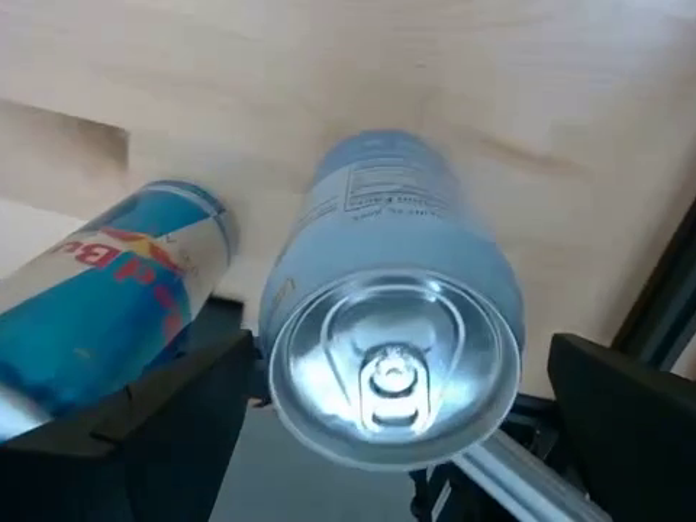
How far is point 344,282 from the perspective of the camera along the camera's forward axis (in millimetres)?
98

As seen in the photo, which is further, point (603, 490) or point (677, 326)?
point (677, 326)

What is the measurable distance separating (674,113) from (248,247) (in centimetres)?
20.0

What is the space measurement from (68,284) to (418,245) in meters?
0.093

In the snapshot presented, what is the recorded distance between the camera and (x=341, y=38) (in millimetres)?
188

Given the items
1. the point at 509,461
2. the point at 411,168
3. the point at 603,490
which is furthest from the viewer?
the point at 509,461

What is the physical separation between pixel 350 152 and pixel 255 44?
63 millimetres

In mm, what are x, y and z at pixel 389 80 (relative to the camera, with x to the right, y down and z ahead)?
(17, -75, 195)

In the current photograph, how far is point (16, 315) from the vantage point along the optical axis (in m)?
0.111

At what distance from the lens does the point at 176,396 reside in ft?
0.236

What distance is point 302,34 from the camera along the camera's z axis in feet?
0.617

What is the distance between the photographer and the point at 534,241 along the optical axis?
22.5cm

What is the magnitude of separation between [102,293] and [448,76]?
0.500 ft

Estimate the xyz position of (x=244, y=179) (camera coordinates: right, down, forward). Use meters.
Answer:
(-0.047, -0.037, 0.215)

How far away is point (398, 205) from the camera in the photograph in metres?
0.116

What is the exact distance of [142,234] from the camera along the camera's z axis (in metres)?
0.160

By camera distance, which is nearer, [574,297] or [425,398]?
[425,398]

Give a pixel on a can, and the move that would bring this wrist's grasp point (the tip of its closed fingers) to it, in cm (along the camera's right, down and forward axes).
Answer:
(393, 355), offset (-0.3, 0.2, -0.6)
